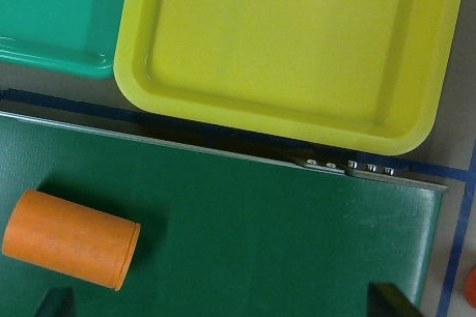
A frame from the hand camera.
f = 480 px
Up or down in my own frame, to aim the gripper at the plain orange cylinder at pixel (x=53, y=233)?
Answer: The gripper should go down.
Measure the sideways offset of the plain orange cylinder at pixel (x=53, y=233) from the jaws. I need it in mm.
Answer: Approximately 96 mm left.
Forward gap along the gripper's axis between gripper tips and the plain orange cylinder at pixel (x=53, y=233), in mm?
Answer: 151 mm more.
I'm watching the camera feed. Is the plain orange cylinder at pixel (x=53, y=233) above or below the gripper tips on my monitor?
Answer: The plain orange cylinder at pixel (x=53, y=233) appears above the gripper tips in the shot.
